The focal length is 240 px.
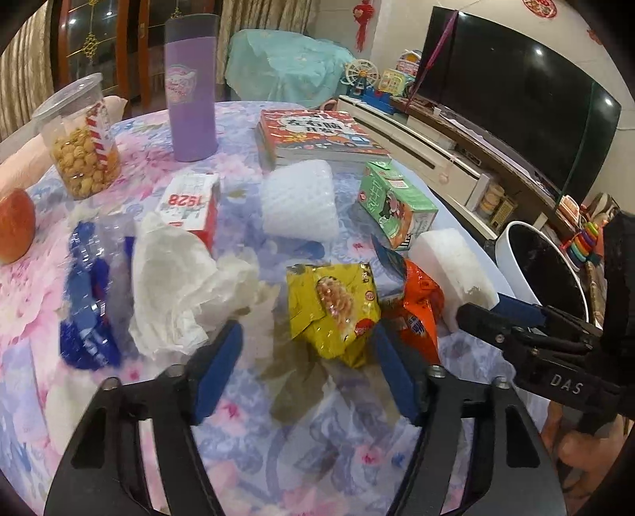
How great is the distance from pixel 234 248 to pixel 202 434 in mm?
137

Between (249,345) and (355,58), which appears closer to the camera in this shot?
(249,345)

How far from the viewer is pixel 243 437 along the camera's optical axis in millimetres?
104

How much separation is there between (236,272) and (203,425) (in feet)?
0.293

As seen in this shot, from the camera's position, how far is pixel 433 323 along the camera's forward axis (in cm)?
11.3

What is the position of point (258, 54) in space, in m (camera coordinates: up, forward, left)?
(1.579, 1.359, 0.363)

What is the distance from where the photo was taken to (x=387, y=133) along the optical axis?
4.298 feet

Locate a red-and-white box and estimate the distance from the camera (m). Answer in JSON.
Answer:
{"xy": [191, 203], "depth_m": 0.176}

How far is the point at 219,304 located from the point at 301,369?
6.2cm

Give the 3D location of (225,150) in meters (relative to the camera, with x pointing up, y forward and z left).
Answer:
(0.150, 0.296, 0.109)

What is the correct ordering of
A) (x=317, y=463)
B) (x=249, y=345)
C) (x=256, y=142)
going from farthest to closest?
(x=256, y=142) → (x=249, y=345) → (x=317, y=463)

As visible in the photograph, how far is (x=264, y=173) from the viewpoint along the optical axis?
26.6cm

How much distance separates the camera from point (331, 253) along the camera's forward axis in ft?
0.647

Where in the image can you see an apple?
(14, 226)

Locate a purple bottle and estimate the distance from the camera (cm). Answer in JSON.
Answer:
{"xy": [191, 91], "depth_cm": 20.8}

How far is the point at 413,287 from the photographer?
0.386 ft

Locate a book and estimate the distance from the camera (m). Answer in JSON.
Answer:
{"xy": [318, 135], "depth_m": 0.300}

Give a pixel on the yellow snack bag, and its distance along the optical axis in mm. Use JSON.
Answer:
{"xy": [333, 310], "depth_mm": 118}

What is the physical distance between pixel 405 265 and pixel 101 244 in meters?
0.181

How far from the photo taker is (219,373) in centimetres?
8.3

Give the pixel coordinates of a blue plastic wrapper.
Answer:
(87,302)

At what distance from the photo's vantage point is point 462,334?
160 mm
